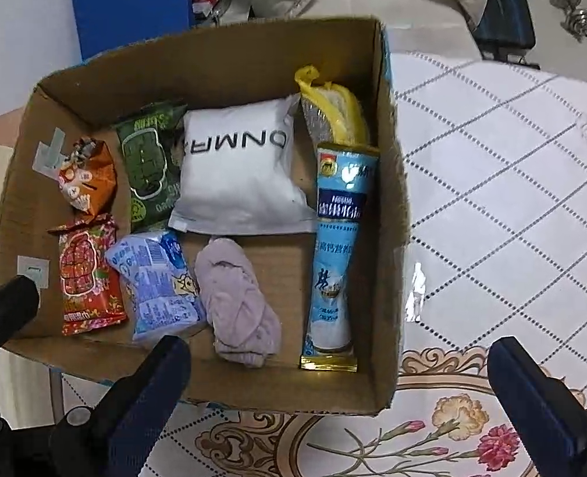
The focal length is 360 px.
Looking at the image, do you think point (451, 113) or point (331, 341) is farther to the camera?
point (451, 113)

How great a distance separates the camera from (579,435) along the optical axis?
0.05 metres

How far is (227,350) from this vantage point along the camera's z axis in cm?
25.1

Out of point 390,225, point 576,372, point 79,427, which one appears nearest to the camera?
point 79,427

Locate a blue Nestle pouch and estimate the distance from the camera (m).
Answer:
(337, 249), 0.246 m

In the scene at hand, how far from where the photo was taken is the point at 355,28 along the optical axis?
0.728ft

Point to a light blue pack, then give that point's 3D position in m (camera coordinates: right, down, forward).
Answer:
[154, 284], at (-0.113, 0.036, 0.273)

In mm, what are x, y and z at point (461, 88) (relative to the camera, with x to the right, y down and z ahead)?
(164, -151, 306)

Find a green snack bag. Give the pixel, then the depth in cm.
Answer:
[148, 162], 29.0 cm

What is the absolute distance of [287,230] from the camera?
0.27 metres

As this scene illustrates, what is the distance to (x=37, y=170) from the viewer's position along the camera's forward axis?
29.3 centimetres

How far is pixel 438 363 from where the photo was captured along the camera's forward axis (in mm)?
269

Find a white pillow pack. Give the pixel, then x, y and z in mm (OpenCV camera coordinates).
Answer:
(241, 167), at (-39, -52, 259)

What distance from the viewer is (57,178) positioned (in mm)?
322

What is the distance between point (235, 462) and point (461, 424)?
20.7 cm

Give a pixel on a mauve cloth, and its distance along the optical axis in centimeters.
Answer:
(238, 301), 25.7 centimeters

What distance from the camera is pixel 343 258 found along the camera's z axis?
24.8 cm

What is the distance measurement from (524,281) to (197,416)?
323 millimetres

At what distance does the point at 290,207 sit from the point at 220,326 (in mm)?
100

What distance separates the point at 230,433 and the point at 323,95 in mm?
303

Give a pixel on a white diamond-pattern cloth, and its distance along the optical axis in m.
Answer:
[544, 214], 0.273 m

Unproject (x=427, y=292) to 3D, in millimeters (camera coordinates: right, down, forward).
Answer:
(111, 45, 282)

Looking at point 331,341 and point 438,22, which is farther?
point 438,22
